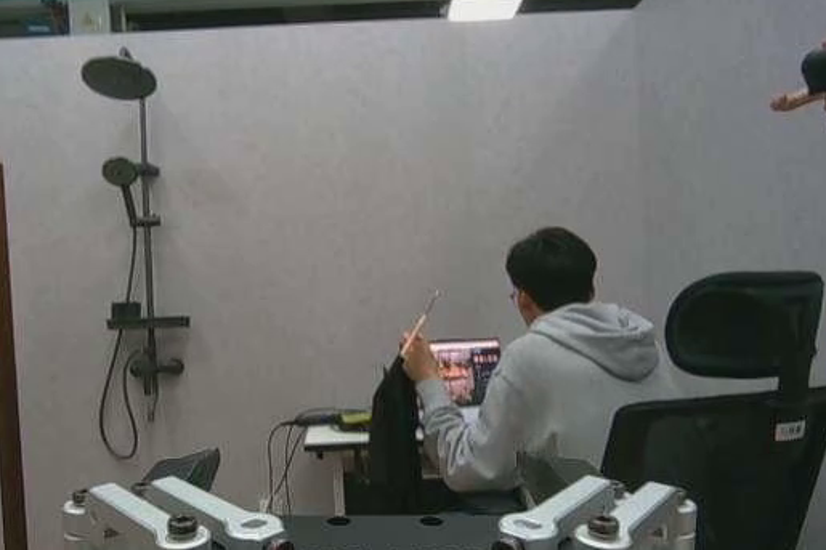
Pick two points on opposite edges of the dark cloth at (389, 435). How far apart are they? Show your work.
Real size ≈ 9.9 cm
Edge pixels: (369, 435), (414, 435)
Apparent size = 414 - 369 = 45 px
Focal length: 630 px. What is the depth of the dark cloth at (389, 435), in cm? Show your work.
Distance from the camera = focal length * real size / apparent size = 630 * 9.9 / 45 = 138.6 cm
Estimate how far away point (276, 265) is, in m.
2.302
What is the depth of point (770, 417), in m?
0.905
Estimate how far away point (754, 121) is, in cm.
167.6
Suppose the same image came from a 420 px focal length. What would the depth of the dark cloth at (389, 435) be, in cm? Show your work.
Distance from the camera = focal length * real size / apparent size = 420 * 9.9 / 45 = 92.4 cm
